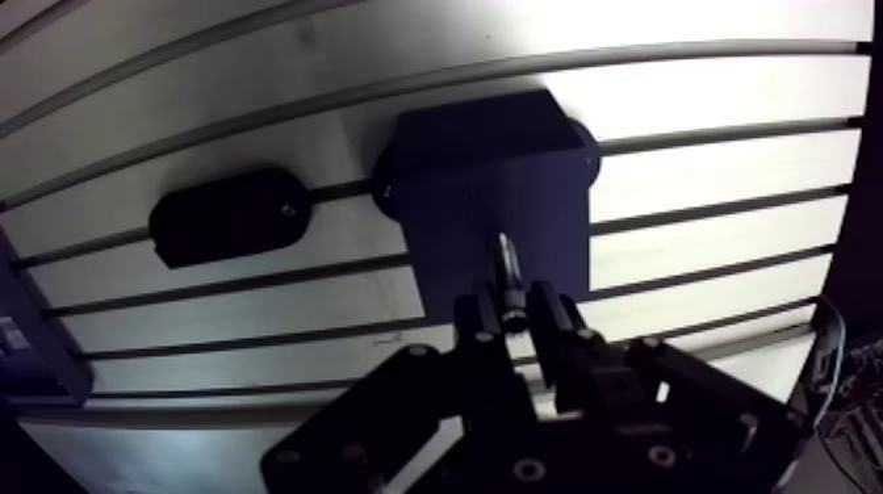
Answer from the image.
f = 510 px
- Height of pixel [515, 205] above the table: 70 mm
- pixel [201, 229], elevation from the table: 18 mm
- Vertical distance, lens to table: 238 mm
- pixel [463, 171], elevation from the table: 70 mm
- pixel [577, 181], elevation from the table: 70 mm
